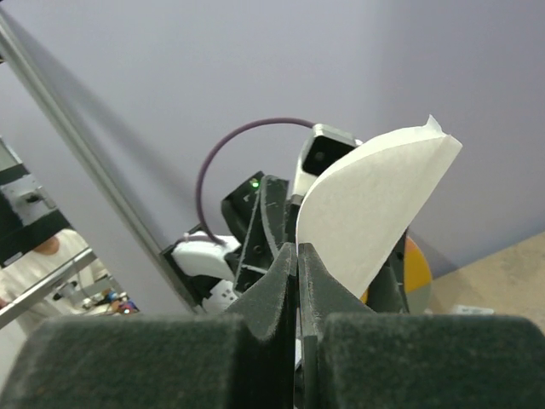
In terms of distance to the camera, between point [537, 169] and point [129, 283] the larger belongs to point [129, 283].
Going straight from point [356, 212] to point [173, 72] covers 27.7 inches.
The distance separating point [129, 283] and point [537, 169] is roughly 42.4 inches.
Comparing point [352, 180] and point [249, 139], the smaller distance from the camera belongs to point [352, 180].
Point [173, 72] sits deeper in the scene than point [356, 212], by 24.0 inches.
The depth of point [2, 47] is 29.2 inches.
